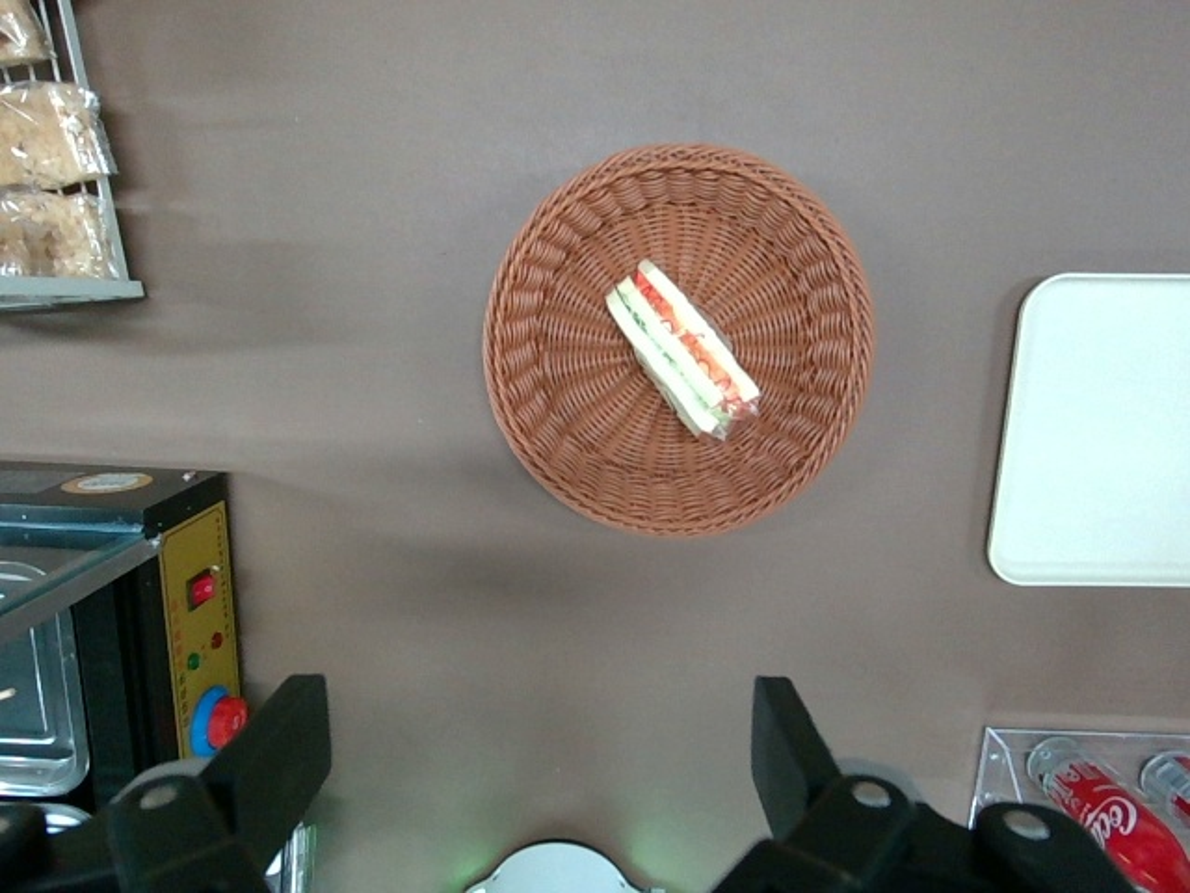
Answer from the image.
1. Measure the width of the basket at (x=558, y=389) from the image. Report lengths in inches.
11.5 in
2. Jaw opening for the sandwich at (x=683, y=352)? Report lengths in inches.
2.2 in
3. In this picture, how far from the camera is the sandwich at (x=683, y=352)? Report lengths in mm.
504 mm
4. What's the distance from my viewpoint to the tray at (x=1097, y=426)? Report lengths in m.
0.604 m
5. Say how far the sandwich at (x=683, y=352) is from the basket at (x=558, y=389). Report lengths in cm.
13.0 cm
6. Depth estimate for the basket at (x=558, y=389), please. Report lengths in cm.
59.5 cm
